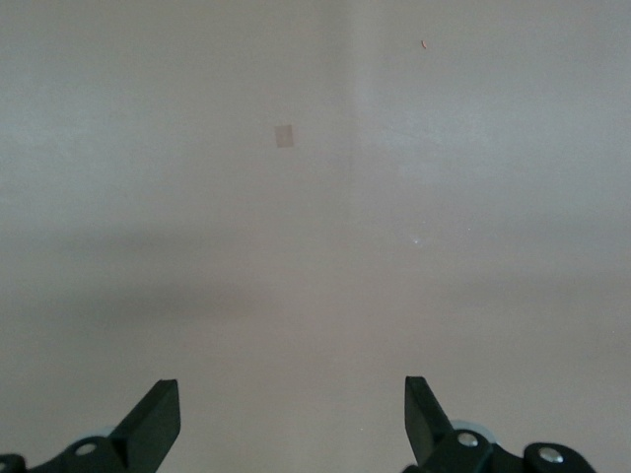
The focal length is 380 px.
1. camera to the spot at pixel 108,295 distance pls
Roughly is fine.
55 cm from the camera.
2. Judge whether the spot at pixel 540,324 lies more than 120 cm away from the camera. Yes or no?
no
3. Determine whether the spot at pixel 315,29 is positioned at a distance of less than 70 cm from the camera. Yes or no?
yes
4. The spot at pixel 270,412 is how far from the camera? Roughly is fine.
Its depth is about 60 cm.
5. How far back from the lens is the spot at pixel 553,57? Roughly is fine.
About 54 cm.
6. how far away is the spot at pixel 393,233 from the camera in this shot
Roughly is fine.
57 cm from the camera.
